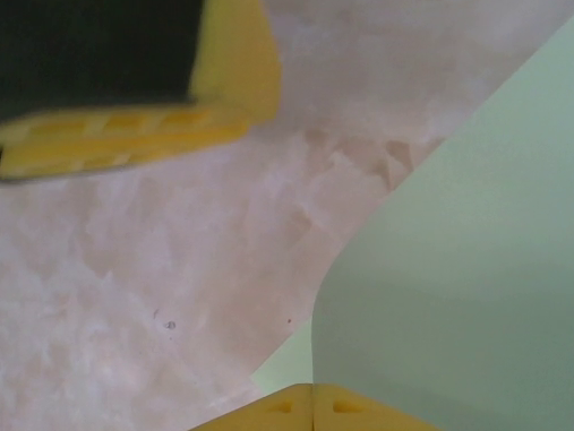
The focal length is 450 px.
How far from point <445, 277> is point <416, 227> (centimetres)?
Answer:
about 2.0 cm
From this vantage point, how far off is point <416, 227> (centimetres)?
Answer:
about 15.2 cm
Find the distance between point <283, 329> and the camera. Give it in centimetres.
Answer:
about 17.0 cm
